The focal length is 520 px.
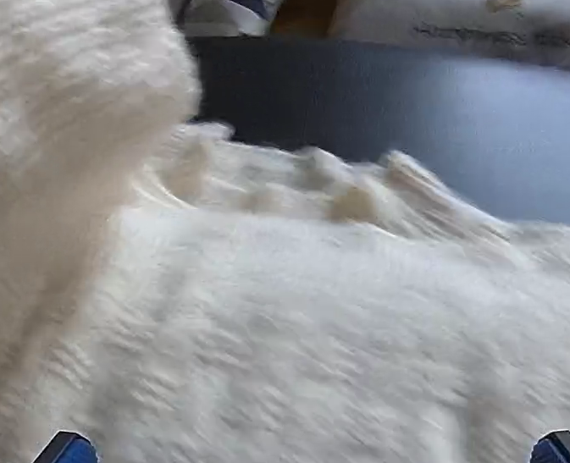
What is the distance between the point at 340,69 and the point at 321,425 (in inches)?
11.97

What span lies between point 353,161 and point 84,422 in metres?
0.212

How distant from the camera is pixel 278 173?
0.282m

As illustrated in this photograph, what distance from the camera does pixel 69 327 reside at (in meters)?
0.174

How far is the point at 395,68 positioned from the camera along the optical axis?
1.257ft

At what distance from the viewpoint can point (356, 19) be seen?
2.480ft

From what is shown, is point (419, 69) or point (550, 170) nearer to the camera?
point (550, 170)

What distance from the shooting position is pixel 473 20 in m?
0.698

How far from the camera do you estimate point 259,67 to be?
1.333 feet

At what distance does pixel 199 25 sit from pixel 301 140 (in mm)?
537

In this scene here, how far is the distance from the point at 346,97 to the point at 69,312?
0.811 ft

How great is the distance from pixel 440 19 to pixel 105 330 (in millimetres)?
703

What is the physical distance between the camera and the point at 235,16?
775mm

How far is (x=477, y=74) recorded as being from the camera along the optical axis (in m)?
0.368

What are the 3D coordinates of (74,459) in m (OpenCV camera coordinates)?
(-0.048, 0.049, 0.102)

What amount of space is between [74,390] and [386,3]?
2.429 ft

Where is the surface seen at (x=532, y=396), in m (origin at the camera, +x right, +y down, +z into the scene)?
(0.077, 0.050, 0.145)

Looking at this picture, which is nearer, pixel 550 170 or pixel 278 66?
pixel 550 170

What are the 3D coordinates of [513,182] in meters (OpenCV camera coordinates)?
(0.129, -0.030, 0.277)

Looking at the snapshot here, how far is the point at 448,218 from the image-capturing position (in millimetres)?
239
